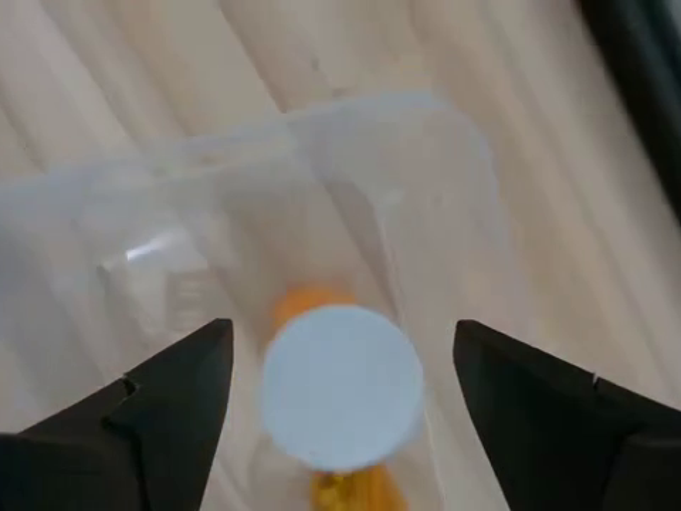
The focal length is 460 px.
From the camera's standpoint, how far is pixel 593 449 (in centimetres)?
6.5

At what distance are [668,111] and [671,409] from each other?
17.7 cm

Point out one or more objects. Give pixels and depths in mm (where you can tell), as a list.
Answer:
- white-capped orange bottle [342, 386]: 123 mm
- clear plastic bin [423, 156]

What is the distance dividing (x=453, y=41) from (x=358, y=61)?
4.2cm

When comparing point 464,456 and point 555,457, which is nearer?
point 555,457

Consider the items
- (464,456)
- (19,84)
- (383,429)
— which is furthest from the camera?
(464,456)

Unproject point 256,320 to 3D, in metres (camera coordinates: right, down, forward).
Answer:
(-0.036, 0.027, 0.190)

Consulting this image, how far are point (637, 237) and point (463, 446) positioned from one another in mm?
123

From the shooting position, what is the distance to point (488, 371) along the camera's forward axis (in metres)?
0.091

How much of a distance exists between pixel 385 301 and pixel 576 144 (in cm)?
10.9

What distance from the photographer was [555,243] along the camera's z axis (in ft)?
0.686

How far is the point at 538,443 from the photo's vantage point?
3.02 inches

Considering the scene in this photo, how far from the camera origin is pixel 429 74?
0.195 m

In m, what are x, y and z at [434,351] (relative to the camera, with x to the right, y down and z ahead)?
(0.041, 0.042, 0.203)

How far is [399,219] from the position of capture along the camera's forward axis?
0.646ft

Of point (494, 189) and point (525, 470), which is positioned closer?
point (525, 470)

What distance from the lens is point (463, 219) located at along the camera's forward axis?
0.201 meters

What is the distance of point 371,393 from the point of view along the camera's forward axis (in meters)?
0.124
